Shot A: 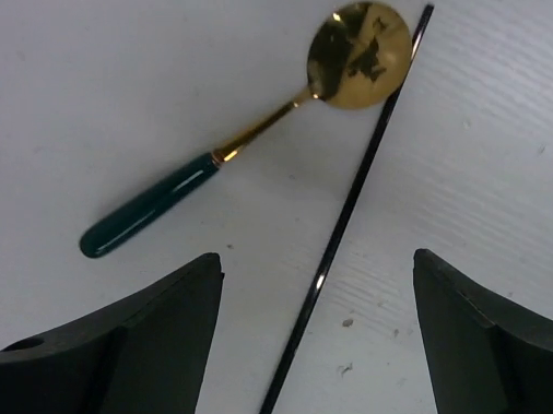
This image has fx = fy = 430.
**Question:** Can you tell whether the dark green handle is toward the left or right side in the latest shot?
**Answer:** left

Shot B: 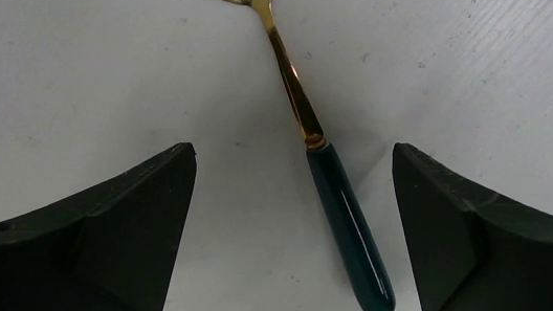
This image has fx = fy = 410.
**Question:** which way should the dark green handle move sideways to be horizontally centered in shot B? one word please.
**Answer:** left

